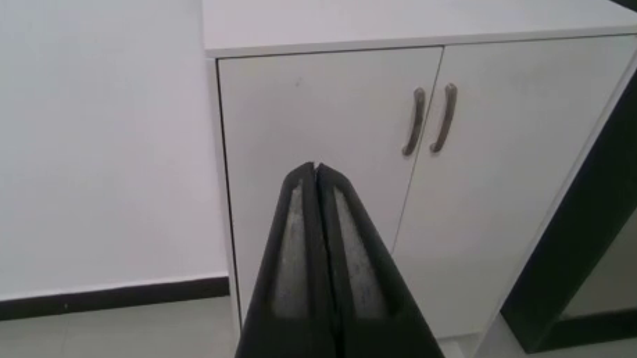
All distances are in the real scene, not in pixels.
measured distance pixel x=306, y=40 to pixel x=439, y=140:
26.1 cm.
Distance (pixel x=547, y=97, pixel x=460, y=172):
16.0 cm.
which nearer pixel x=609, y=214 vs pixel x=439, y=140:
Pixel x=439, y=140.
sensor-to-pixel x=460, y=172 distance:
74.3 cm.
pixel x=74, y=101 depth from viewpoint:
84.8 cm.
